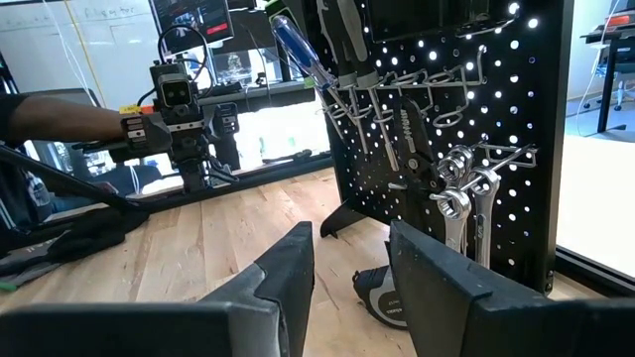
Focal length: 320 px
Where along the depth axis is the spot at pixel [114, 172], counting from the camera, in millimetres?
2125 mm
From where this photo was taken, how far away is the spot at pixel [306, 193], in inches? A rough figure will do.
26 in
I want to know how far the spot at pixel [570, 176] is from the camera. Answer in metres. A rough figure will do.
0.56 m
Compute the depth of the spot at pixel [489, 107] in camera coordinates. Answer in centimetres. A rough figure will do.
26 cm
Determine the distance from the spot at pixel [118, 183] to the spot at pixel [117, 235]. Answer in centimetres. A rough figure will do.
173 cm
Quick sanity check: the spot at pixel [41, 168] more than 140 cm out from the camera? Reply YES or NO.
NO
